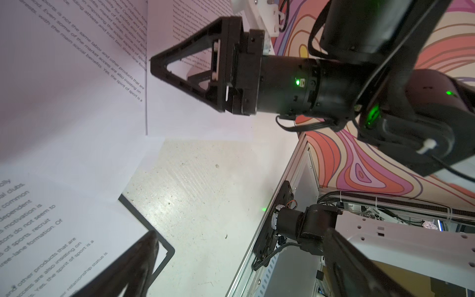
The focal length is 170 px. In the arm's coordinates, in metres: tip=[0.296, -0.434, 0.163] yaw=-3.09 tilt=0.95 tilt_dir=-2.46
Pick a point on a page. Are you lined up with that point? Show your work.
Page: at (180, 116)
Going straight down, the gripper lands at: (139, 196)
Offset right in the image ≈ 0.050 m
Offset up in the image ≈ 0.094 m
Image right, in the arm's axes = (cos(yaw), sin(yaw)) = (cos(-3.09), sin(-3.09)) = (-0.999, -0.052)
Image up, in the arm's axes = (-sin(yaw), cos(yaw)) = (0.052, -0.999)
Move = offset right · image right + offset up · image up = 0.050 · (-0.999, -0.052) + 0.094 · (0.052, -0.999) = (-0.045, -0.097) m
Target = tip + move = (0.296, -0.434) + (-0.045, -0.097) = (0.251, -0.531) m
Distance to move = √((-0.045)² + (-0.097)²) = 0.107 m
Lined up (within 0.02 m)? 0.107 ≥ 0.02, so no
